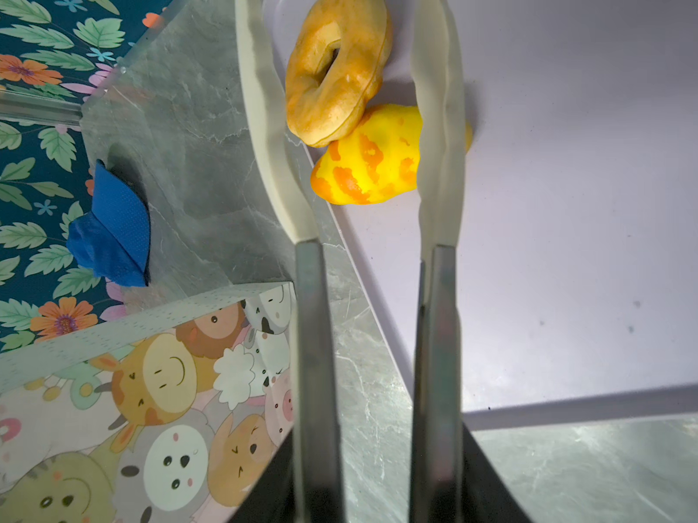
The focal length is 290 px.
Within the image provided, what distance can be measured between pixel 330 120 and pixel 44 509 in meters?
0.25

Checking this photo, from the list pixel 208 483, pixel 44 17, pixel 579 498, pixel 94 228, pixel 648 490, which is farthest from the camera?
pixel 94 228

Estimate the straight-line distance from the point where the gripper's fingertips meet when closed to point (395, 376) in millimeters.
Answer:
182

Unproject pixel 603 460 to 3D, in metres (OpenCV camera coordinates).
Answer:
(0.167, 0.123, 0.180)

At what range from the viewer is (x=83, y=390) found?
193 millimetres

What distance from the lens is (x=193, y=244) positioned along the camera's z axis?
0.43 meters

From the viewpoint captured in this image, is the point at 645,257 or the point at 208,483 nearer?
the point at 645,257

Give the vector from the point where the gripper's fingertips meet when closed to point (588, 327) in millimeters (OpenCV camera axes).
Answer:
(140, -9, 74)

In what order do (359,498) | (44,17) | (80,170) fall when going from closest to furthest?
1. (359,498)
2. (44,17)
3. (80,170)

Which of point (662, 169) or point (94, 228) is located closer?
point (662, 169)

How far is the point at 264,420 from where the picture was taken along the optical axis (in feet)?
0.92

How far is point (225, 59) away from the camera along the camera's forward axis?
0.33 m

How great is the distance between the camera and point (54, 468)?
7.00 inches

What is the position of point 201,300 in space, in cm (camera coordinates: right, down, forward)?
(-14.0, 3.5, 30.0)

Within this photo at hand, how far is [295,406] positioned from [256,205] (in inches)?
11.86

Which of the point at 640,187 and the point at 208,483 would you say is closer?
the point at 640,187

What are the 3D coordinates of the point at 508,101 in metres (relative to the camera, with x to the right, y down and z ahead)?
(0.101, -0.094, 0.172)

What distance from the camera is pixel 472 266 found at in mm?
205

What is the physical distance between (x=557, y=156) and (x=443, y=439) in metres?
0.17

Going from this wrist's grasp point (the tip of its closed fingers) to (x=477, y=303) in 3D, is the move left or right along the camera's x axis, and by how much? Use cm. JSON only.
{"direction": "right", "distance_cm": 8.6}

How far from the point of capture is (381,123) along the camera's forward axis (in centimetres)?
19.0

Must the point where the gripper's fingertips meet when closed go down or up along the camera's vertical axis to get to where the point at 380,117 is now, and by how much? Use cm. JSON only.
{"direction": "up", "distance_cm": 13.8}

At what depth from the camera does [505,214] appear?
0.608 ft

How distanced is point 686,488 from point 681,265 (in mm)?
128

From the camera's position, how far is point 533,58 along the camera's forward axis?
0.528ft

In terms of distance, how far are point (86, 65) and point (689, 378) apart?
0.79m

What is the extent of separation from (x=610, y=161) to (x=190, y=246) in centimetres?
46.8
